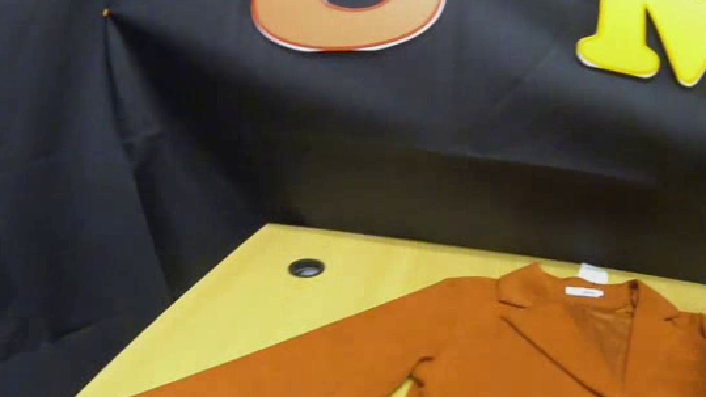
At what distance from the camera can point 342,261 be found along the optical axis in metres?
0.615

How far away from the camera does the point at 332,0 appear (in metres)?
0.530

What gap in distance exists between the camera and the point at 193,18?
0.577 m

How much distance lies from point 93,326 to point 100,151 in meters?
0.368

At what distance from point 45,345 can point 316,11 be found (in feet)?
2.558

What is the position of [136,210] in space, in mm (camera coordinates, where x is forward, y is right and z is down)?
(684, -385, 4)

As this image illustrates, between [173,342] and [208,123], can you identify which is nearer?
[173,342]

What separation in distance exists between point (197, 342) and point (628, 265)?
0.621m

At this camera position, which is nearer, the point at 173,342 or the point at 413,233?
the point at 173,342

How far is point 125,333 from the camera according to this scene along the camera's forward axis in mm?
693

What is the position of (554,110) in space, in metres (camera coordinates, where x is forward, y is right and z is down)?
(0.484, 0.249, -0.140)

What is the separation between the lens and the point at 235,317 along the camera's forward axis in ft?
1.547

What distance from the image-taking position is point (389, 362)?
38.1cm

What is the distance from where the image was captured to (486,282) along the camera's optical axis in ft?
1.761

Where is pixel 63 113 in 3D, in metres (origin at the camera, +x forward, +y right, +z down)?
(0.575, -0.480, -0.196)

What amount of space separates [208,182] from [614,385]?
27.11 inches

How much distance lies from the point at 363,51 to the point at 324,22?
0.249ft

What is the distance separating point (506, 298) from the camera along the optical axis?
0.494 metres

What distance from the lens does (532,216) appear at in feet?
1.873

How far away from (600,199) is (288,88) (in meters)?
0.467
